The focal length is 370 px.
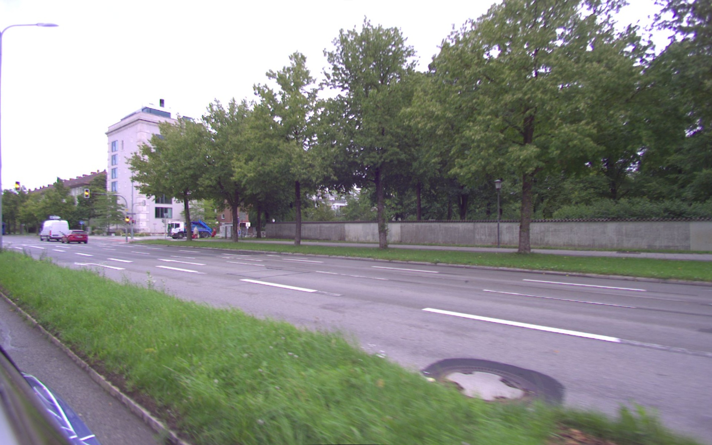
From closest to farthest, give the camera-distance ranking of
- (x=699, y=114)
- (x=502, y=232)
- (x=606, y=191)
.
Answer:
(x=699, y=114) < (x=502, y=232) < (x=606, y=191)

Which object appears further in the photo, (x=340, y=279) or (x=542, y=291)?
(x=340, y=279)

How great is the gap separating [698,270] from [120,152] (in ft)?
293

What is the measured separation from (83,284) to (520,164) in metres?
15.1

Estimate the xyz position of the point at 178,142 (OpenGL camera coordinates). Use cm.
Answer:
(-1413, 632, -3048)

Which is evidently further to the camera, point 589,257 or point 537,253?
point 537,253

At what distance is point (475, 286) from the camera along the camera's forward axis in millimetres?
9824

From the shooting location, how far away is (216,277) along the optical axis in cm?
1115

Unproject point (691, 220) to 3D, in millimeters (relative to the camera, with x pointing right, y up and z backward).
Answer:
(19948, 33, -21614)

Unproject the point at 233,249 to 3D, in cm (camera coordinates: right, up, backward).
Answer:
(-884, -207, -2780)

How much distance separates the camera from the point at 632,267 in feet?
42.5

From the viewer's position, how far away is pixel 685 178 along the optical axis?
37004 millimetres

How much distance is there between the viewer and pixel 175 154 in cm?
3458

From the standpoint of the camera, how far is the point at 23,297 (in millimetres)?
6660

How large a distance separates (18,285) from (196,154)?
23.7m

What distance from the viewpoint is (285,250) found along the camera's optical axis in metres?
25.0

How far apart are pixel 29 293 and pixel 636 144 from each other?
18.7 m

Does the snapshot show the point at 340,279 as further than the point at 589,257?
No

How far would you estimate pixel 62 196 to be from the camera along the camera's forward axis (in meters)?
68.5

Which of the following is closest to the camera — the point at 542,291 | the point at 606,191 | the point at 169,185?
the point at 542,291

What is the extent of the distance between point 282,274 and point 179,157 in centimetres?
2749

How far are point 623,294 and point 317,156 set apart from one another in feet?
50.2

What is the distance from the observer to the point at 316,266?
1538 centimetres
